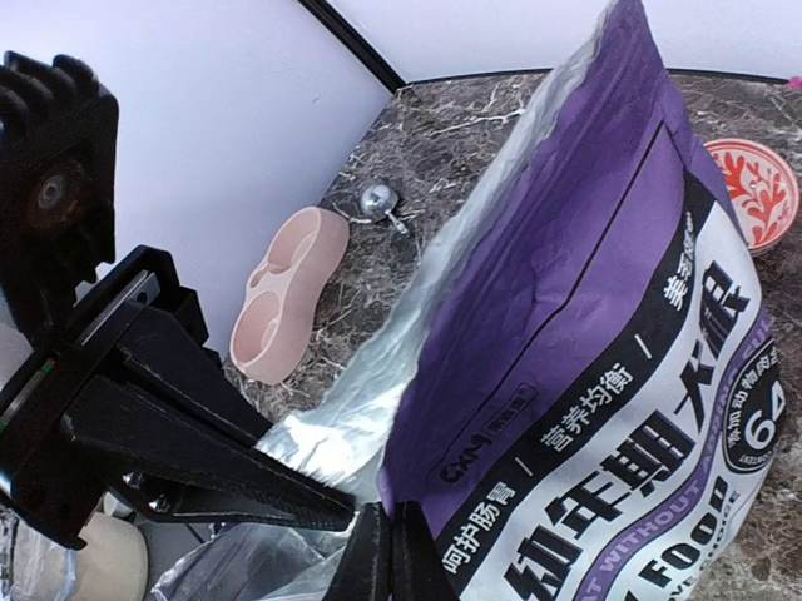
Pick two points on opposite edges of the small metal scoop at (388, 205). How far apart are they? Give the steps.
Physical span ≈ 4.7 cm
Edge pixels: (382, 220), (395, 191)
Apparent span = √((395 - 382)² + (220 - 191)²) = 32 px
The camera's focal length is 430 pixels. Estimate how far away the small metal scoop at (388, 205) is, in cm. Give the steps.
Depth = focal length · physical span / apparent span = 430 · 4.7 / 32 = 63.2 cm
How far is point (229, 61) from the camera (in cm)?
65.5
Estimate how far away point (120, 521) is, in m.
0.689
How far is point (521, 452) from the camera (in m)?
0.110
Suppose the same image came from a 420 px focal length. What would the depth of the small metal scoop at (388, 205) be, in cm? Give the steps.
Depth = focal length · physical span / apparent span = 420 · 4.7 / 32 = 61.7 cm
